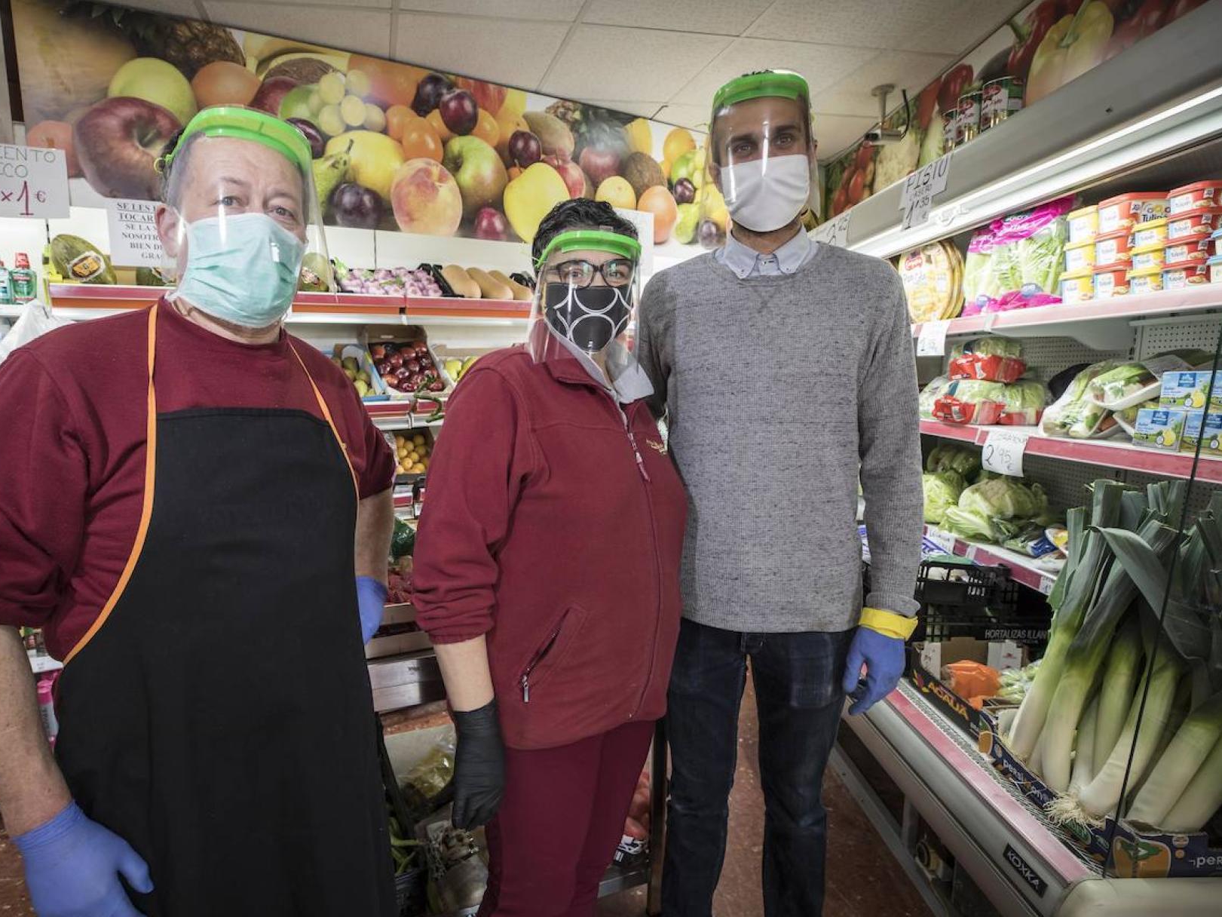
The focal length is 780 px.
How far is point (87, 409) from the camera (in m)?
0.833
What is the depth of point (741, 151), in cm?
120.3
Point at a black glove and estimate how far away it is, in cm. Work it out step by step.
Position in the image: (476, 768)
Opposite edges: (470, 829), (481, 706)
Size in the image = √((481 - 470)² + (829 - 706)²) = 123 px
Physical size ≈ 16.8 cm
Depth = focal length · physical size / size in the image = 780 · 16.8 / 123 = 106.5 cm
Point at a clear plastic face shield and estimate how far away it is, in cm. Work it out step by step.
Position in the image: (240, 216)
Opposite edges: (229, 105), (255, 325)
Size in the image = √((255 - 229)² + (325 - 105)²) = 222 px
Physical size ≈ 26.5 cm
Depth = focal length · physical size / size in the image = 780 · 26.5 / 222 = 93.1 cm
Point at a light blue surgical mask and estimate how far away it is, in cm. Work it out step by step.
Position in the image: (240, 269)
Opposite edges: (188, 263), (295, 274)
Size in the image = √((295 - 188)² + (274 - 263)²) = 108 px
Physical size ≈ 12.9 cm
Depth = focal length · physical size / size in the image = 780 · 12.9 / 108 = 93.2 cm
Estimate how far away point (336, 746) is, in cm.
99.4
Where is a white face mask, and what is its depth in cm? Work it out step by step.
Position in the image: (766, 190)
Opposite edges: (724, 203), (810, 179)
Size in the image = √((810 - 724)² + (203 - 179)²) = 89 px
Physical size ≈ 13.8 cm
Depth = focal length · physical size / size in the image = 780 · 13.8 / 89 = 120.9 cm
